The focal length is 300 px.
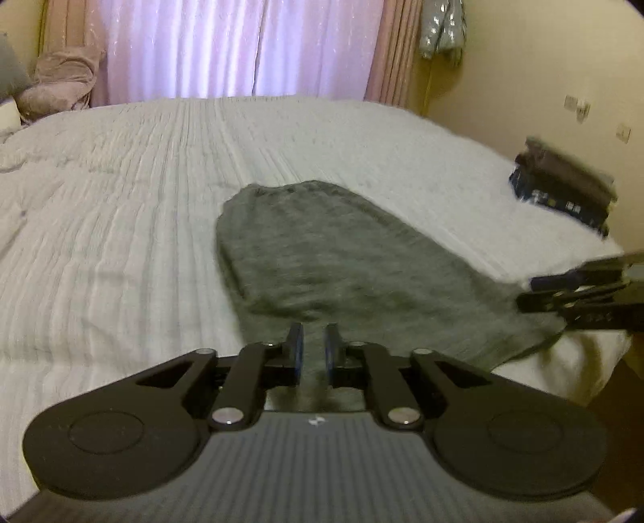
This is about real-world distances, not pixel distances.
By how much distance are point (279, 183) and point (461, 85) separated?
7.097ft

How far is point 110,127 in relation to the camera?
66.4cm

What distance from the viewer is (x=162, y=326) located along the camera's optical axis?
0.20m

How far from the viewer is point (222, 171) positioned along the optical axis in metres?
0.48

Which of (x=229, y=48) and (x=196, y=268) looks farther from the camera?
(x=229, y=48)

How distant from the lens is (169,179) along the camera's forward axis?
0.43 meters

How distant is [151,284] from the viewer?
9.19 inches

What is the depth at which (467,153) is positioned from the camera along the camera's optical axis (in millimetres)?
908

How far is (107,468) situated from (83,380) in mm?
171

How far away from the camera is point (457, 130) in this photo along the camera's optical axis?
1.98 m

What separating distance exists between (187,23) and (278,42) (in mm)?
629

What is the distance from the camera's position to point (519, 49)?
1.32 metres

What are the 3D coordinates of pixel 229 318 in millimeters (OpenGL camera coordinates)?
(-69, -42, -223)

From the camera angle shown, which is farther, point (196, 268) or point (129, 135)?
point (129, 135)

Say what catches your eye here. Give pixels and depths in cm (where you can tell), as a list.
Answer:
- grey garment [322, 258]: 27.1 cm
- striped white bedspread [121, 225]: 29.8 cm
- pink blanket [60, 89]

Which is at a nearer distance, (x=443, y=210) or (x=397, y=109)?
(x=443, y=210)

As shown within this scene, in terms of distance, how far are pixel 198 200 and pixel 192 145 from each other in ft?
0.92

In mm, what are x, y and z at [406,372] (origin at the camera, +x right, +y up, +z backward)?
(27, -34, -88)
